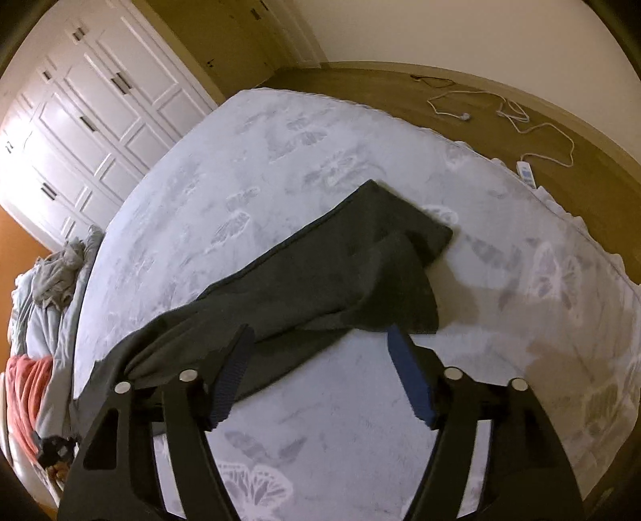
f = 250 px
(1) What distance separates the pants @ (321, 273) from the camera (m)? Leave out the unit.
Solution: 0.217
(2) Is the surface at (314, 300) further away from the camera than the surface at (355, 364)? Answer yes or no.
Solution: yes
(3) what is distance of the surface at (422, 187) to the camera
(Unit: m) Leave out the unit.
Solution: 0.220
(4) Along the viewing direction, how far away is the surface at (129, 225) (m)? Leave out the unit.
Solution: 0.764
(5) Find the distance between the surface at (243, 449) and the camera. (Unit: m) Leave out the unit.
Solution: 0.162
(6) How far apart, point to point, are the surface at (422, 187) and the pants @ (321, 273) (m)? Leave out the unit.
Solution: 0.129
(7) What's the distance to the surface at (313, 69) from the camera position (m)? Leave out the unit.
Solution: 2.444
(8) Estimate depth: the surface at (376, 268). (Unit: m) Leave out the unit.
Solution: 0.183
